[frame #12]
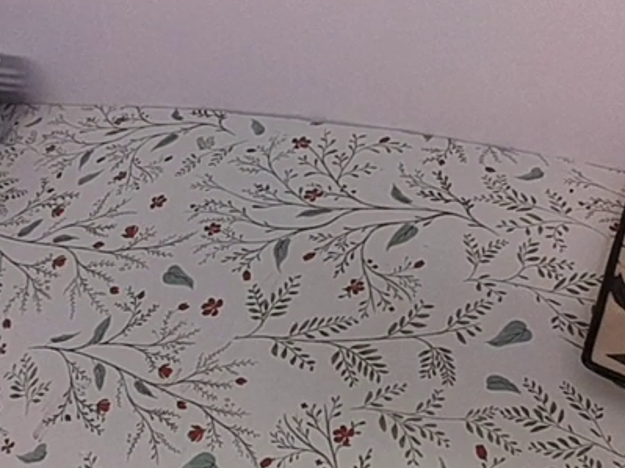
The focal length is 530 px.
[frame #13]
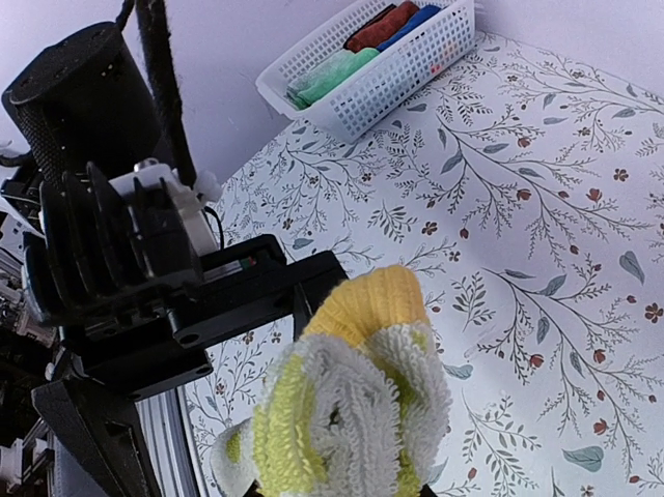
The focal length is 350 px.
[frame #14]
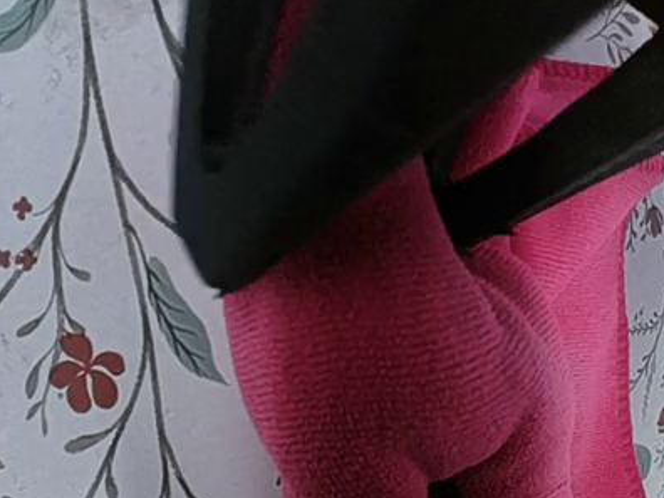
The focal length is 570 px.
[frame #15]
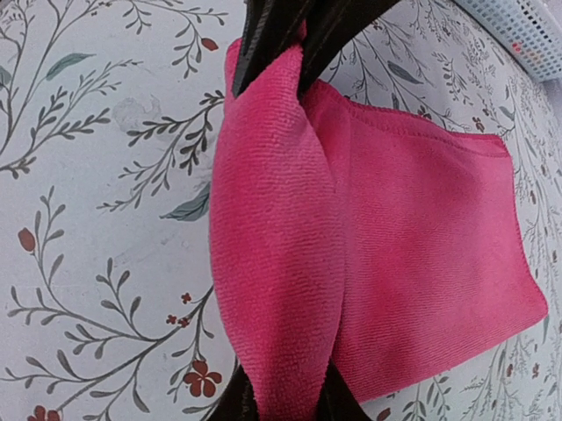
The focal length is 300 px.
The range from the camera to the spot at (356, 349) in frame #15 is 10.9 cm.
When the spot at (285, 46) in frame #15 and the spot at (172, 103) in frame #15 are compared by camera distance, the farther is the spot at (172, 103) in frame #15.
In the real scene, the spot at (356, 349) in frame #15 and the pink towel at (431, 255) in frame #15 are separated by 6.3 cm, point to point.
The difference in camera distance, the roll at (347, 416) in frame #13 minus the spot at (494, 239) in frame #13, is -24.4 cm.
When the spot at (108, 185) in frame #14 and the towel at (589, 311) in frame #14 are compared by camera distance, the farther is the towel at (589, 311) in frame #14.
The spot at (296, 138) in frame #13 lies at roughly 59.5 cm from the camera.
